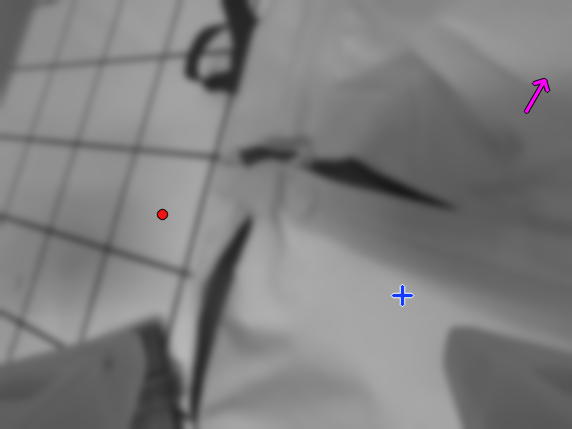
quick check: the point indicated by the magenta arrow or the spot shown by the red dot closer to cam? The point indicated by the magenta arrow
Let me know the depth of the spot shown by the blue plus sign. 181 millimetres
